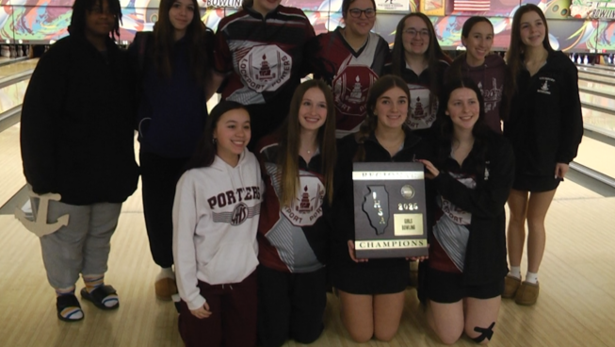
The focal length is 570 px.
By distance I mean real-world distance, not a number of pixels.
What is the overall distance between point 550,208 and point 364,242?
1.90 m

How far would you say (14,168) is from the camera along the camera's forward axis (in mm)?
3670

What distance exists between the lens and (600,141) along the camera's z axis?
4805 mm

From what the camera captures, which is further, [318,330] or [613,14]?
[613,14]

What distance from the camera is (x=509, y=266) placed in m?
2.24

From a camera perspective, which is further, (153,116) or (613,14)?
(613,14)

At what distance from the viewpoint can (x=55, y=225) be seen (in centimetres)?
181

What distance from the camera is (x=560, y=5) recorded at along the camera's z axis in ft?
32.3

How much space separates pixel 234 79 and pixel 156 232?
1.95 ft

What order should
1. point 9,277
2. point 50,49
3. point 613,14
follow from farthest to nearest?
point 613,14, point 9,277, point 50,49

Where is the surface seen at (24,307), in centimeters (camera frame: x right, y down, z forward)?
(-96, 46, 198)

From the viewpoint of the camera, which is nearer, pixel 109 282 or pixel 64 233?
pixel 64 233

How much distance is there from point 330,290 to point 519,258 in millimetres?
716

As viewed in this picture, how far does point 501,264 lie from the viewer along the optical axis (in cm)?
179

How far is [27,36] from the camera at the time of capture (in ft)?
29.5

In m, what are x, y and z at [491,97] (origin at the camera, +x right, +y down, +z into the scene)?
(0.64, -0.27, 1.99)

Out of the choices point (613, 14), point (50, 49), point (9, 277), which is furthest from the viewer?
point (613, 14)

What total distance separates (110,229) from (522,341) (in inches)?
54.8

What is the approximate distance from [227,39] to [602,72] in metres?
9.68

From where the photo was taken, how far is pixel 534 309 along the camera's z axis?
2023mm

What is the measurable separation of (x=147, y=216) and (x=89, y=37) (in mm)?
617

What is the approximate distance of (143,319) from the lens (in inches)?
76.1

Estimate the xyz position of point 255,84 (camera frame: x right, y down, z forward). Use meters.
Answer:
(-0.18, -0.30, 1.95)
